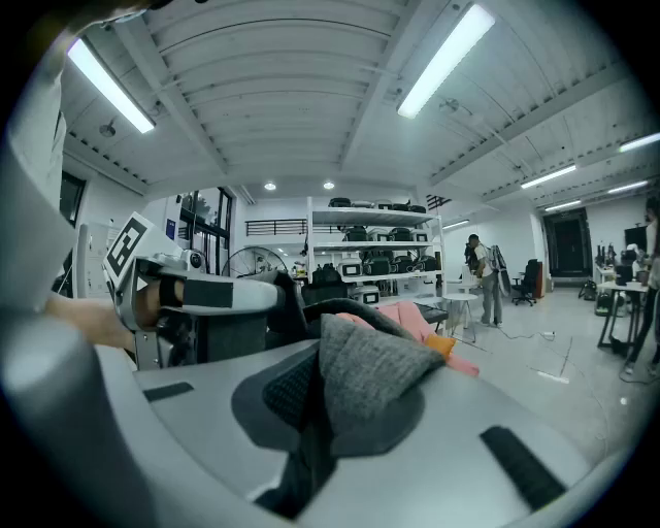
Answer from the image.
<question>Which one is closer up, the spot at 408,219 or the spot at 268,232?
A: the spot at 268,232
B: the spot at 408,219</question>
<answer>B</answer>
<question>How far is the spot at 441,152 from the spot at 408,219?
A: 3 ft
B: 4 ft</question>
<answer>B</answer>
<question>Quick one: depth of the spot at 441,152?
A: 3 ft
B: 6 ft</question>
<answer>B</answer>
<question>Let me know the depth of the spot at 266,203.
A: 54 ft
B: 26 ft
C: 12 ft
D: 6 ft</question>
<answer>B</answer>
